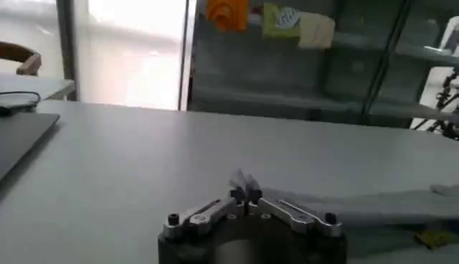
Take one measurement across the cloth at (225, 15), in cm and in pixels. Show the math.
True size ≈ 18.3 cm
Opposite edges: (206, 15), (247, 15)
Size in pixels = 247 - 206 = 41 px
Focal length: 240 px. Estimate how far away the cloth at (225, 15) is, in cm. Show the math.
Distance = focal length · true size / size in pixels = 240 · 18.3 / 41 = 107.1 cm
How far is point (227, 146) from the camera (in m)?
0.438
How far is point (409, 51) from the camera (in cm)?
135.8
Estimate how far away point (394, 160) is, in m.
0.511
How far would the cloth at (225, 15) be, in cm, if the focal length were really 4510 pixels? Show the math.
Distance = focal length · true size / size in pixels = 4510 · 18.3 / 41 = 2013.0 cm
